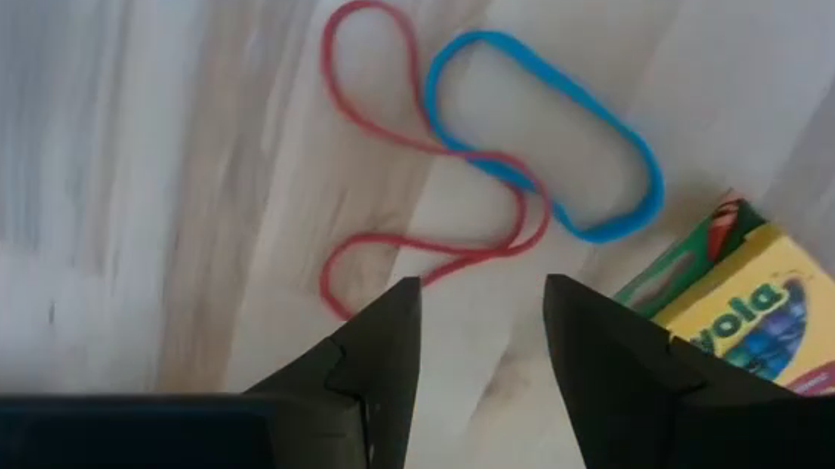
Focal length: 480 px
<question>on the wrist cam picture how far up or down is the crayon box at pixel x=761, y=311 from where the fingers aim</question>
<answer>down: 0.014 m</answer>
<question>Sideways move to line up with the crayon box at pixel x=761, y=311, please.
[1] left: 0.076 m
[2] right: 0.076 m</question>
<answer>2</answer>
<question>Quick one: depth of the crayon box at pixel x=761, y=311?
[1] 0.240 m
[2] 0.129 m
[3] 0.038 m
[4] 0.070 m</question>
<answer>2</answer>
